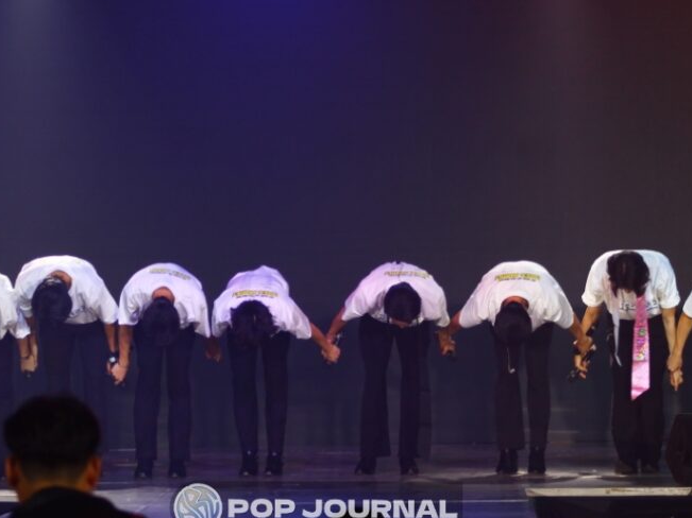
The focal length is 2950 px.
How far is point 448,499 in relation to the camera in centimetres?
1205

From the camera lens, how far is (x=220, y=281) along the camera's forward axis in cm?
1976

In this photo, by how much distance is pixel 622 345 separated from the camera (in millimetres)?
16329

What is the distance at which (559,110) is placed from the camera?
1958 cm

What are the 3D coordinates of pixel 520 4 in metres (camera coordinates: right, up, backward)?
(1.16, 1.69, -19.52)

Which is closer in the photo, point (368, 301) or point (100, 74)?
point (368, 301)

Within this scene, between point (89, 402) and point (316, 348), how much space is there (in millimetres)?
2032

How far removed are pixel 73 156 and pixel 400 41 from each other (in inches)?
91.2

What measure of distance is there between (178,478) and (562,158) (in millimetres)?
4385

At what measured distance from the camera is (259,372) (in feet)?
65.9

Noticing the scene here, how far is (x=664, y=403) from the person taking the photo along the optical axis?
19.7 meters

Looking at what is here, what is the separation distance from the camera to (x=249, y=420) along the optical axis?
635 inches

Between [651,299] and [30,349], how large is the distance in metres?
3.50

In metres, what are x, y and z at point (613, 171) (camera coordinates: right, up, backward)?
(1.77, 0.58, -19.52)

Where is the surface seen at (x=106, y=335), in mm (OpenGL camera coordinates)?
(-1420, -457, -17479)

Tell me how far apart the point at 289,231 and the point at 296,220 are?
0.29ft

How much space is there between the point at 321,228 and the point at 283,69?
1.10 metres

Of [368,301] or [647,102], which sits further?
[647,102]

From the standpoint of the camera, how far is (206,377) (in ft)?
65.2

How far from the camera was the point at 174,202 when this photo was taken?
19.8 meters

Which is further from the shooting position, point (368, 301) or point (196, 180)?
point (196, 180)
